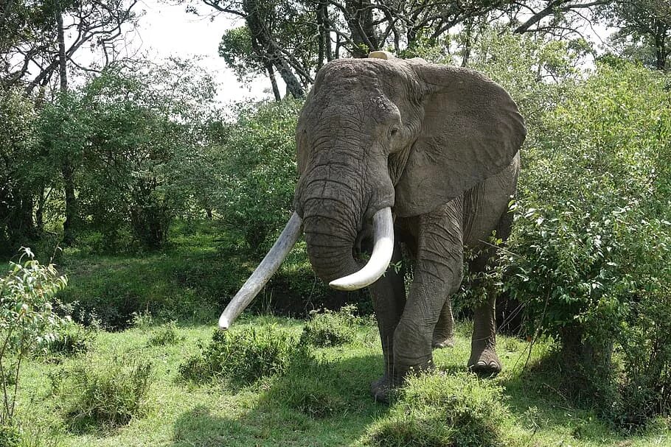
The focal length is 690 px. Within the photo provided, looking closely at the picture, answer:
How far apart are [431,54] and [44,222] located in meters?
10.1

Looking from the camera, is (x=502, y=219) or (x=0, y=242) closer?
(x=502, y=219)

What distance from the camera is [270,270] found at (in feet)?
17.8

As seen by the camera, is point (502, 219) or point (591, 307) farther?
point (502, 219)

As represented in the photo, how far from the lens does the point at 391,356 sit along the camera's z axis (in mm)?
6711

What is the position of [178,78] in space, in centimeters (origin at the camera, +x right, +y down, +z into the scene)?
(-371, -344, 1634)

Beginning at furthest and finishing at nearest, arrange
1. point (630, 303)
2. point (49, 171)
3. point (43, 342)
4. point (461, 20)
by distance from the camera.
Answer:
1. point (461, 20)
2. point (49, 171)
3. point (630, 303)
4. point (43, 342)

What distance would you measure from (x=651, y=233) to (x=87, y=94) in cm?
1287

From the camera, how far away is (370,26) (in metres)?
20.1

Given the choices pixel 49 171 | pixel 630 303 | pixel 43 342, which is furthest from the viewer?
pixel 49 171

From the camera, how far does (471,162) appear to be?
652cm

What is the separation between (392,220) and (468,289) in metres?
2.91

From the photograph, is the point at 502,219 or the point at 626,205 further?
the point at 502,219

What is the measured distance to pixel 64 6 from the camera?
2120cm

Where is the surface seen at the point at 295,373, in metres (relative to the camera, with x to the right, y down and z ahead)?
(-0.40, 1.49, 6.83)

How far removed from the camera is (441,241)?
20.7ft

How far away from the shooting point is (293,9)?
2144cm

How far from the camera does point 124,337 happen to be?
9438mm

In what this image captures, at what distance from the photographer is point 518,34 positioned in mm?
13312

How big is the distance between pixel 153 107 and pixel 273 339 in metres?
9.84

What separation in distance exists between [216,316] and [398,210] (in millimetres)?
6665

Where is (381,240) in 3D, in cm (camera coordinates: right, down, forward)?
(35, 13, 527)

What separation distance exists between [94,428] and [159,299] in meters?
7.09
